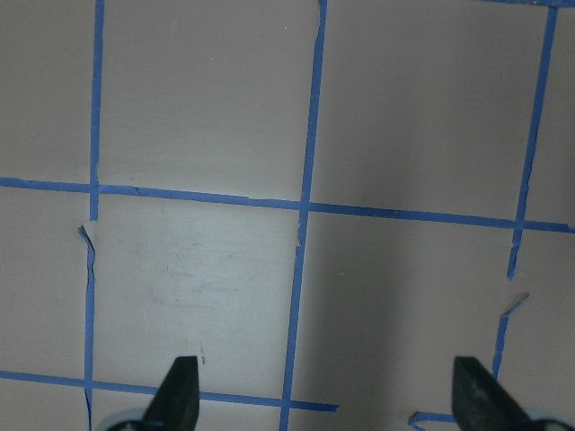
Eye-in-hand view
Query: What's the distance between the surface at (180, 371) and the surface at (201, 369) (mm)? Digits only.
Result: 391
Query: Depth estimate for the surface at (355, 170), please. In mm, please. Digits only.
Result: 460
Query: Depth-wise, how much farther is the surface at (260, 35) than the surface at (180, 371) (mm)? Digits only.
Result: 311
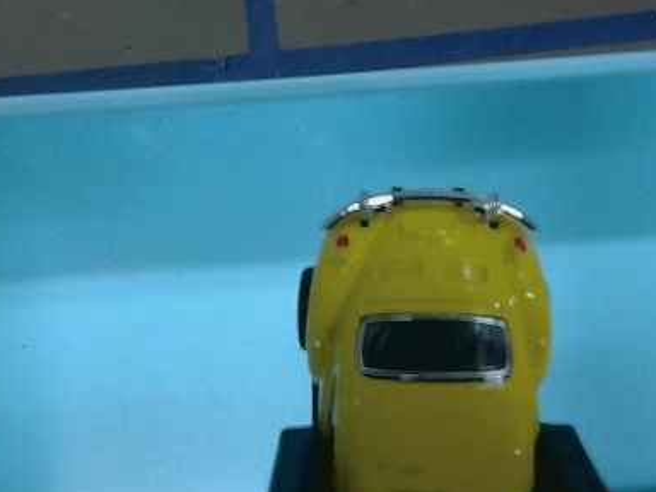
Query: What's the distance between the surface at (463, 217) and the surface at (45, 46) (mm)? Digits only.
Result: 182
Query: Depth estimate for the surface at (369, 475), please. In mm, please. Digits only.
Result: 141
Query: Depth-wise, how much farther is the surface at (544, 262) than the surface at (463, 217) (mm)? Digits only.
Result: 130
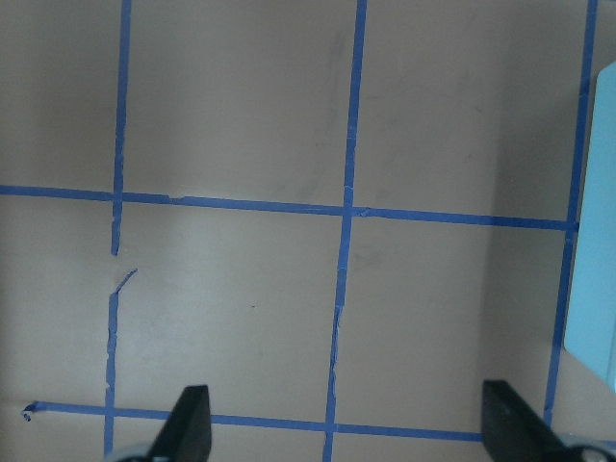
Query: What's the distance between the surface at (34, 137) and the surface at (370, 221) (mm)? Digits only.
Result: 368
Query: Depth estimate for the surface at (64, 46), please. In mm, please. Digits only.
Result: 466
